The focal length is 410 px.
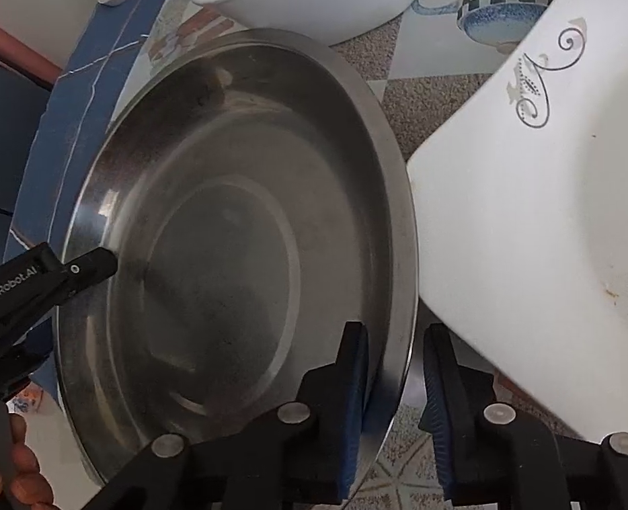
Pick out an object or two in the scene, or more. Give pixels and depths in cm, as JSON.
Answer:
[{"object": "steel pan", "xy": [242, 236], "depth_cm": 18.6}]

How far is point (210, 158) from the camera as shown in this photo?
20.7cm

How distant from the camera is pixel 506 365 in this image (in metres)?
0.090

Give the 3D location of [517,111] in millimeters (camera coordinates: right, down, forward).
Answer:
(59, -43, 106)

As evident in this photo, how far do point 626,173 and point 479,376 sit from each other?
2.99 inches

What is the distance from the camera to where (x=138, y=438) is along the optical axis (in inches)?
7.50

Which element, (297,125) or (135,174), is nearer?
(297,125)

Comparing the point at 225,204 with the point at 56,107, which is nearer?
the point at 225,204

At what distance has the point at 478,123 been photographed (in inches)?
4.21

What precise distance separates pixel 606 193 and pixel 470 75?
7.1cm

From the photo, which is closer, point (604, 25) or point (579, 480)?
point (579, 480)

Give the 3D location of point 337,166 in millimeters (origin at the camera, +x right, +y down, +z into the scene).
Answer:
(9, -35, 159)

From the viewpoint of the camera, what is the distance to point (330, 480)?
0.067m

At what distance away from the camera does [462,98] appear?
139 mm

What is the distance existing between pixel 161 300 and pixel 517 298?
6.90 inches

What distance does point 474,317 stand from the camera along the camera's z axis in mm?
98

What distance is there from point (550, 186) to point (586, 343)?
0.048 meters

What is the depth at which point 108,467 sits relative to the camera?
176mm
